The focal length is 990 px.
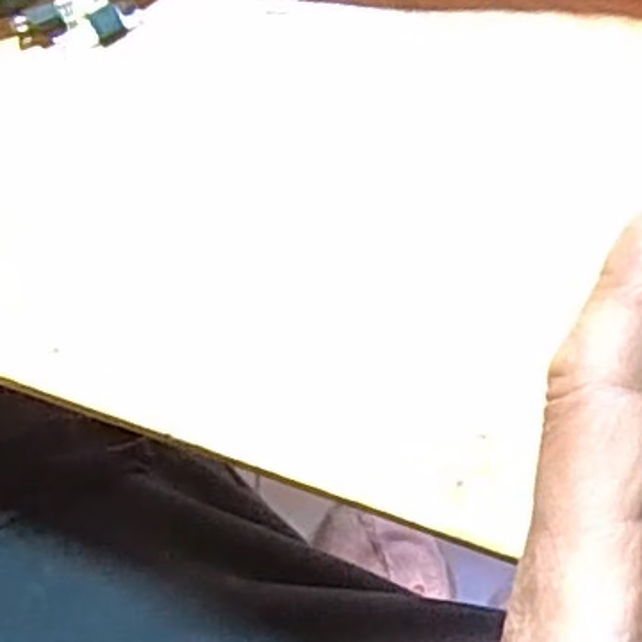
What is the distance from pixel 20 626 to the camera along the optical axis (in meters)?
0.404

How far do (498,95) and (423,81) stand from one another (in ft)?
0.084

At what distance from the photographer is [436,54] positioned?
32.3 centimetres

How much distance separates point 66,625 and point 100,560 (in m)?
0.028

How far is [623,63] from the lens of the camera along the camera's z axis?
12.54 inches

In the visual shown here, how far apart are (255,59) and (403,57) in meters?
0.049

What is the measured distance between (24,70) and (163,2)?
50 millimetres

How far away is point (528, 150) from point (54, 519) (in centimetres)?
24.2

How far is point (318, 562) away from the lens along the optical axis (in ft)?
1.426

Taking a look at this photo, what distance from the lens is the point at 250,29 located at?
1.052 ft

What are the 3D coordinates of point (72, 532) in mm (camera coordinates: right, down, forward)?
(-101, 86, 420)

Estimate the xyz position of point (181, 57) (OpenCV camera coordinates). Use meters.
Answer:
(-0.046, -0.086, 0.322)

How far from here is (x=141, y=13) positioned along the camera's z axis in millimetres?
322

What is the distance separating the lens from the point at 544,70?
12.67 inches

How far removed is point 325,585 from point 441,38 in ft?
0.779

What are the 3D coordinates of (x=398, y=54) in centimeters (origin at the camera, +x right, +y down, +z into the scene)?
(2.6, -8.8, 32.3)

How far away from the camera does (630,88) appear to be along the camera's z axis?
1.051ft

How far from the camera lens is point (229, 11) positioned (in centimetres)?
32.0
